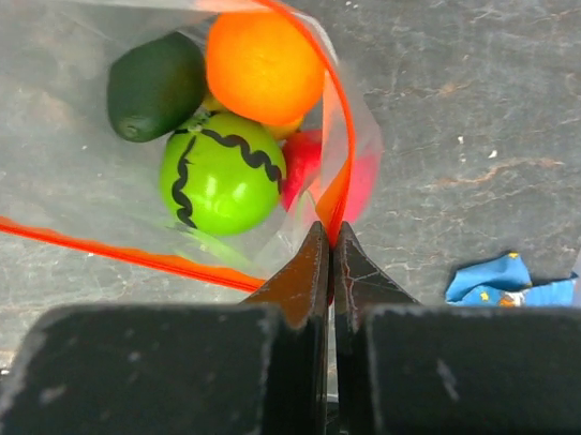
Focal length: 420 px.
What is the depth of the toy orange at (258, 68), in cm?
24.1
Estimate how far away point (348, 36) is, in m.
0.39
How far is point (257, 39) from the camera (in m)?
0.23
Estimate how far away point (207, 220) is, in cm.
25.0
